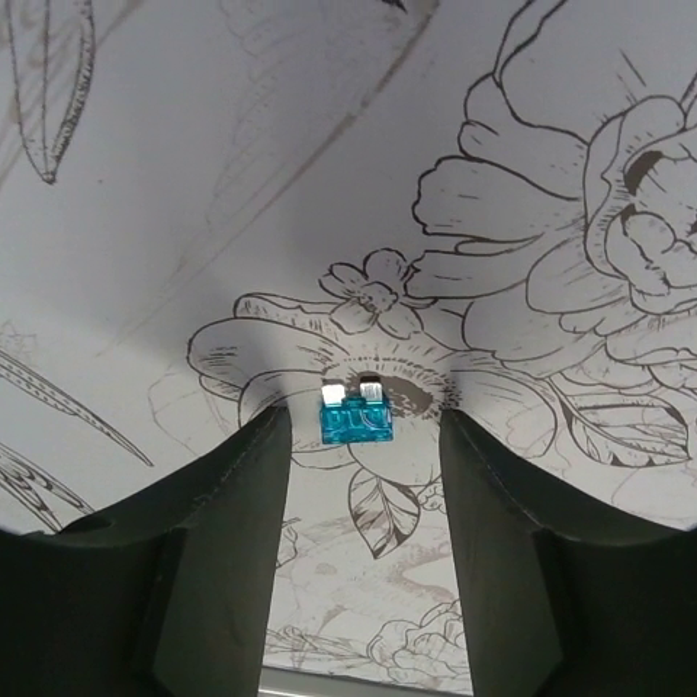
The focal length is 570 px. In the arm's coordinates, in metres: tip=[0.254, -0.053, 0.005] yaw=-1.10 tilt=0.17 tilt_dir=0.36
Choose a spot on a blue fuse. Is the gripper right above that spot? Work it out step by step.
Blue fuse: pixel (350, 417)
Going straight down, the gripper lands at: (345, 418)
Error right in the image: about 0.001 m
Error up in the image: about 0.003 m
Image right, in the arm's axes = (cos(yaw), sin(yaw)) = (cos(-1.10), sin(-1.10)) = (0.454, -0.891)
Image up, in the arm's axes = (-sin(yaw), cos(yaw)) = (0.891, 0.454)
Move = error right * image right + error up * image up = 0.001 * (0.454, -0.891) + 0.003 * (0.891, 0.454) = (0.003, 0.000) m
Target = tip + move = (0.254, -0.053) + (0.003, 0.000) = (0.257, -0.053) m
Distance to move = sqrt(0.003^2 + 0.000^2) = 0.003 m
Lined up (within 0.02 m)? 0.003 < 0.02, so yes
